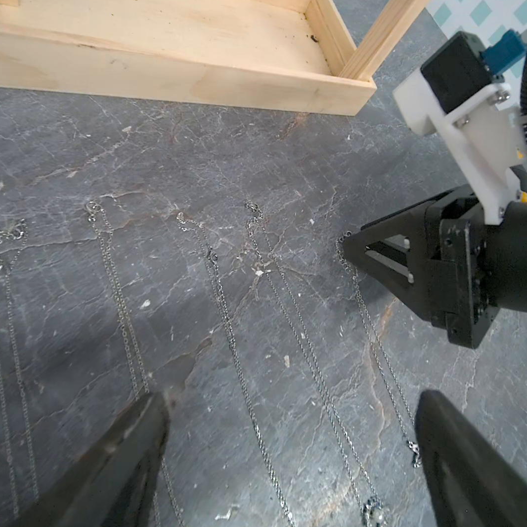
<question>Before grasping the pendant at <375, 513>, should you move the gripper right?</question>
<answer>Yes</answer>
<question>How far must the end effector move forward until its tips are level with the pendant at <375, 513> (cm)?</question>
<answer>Approximately 3.7 centimeters</answer>
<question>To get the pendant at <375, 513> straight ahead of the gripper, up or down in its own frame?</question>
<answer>Down</answer>
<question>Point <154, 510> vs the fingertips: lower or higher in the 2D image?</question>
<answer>Lower</answer>
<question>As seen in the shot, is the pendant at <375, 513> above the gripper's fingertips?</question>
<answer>No</answer>
